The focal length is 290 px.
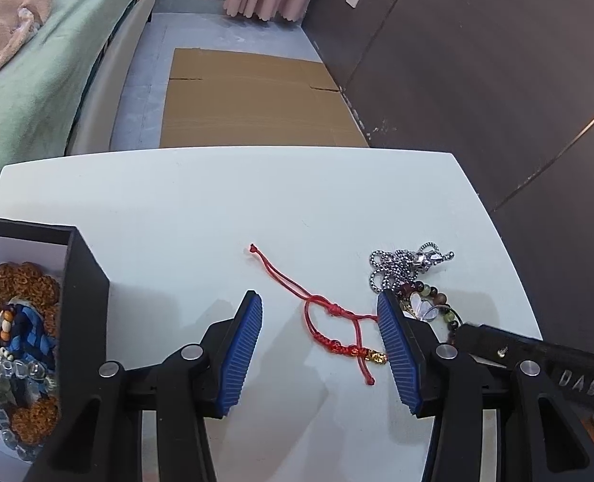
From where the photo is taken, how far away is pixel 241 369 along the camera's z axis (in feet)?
0.295

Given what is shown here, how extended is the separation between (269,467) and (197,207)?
0.157 metres

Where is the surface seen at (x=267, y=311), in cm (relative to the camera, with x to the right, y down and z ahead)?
(-1.7, 4.0, 16.2)

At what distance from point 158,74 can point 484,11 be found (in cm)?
106.4

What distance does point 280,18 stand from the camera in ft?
4.416

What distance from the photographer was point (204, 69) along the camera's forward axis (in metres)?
0.930

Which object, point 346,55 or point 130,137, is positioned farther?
point 346,55

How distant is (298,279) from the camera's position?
0.177 m

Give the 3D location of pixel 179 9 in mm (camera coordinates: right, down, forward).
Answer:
(-655, -1195, 1097)

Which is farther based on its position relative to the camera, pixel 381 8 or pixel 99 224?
pixel 381 8

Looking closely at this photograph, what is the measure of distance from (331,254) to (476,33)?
75.9 centimetres

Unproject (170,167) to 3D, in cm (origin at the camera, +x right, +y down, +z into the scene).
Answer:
(-8.7, -4.8, 18.2)

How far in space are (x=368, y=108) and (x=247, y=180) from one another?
0.932m

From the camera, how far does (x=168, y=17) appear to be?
3.517ft

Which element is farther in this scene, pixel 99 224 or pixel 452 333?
pixel 452 333

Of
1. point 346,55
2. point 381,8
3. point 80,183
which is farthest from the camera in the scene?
point 346,55

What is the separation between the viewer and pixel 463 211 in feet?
0.845

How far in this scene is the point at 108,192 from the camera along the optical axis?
0.521ft

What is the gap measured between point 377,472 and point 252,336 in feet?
0.402

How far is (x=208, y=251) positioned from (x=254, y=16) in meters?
1.680

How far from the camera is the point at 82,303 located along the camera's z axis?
0.094m

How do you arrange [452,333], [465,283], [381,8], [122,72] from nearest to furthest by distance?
1. [452,333]
2. [465,283]
3. [122,72]
4. [381,8]

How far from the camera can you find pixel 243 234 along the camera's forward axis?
0.586 feet
